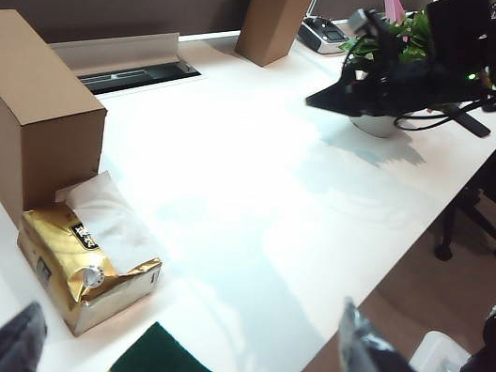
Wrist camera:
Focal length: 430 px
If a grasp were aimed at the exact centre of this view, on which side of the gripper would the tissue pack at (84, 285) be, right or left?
left

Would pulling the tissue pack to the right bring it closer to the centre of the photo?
yes

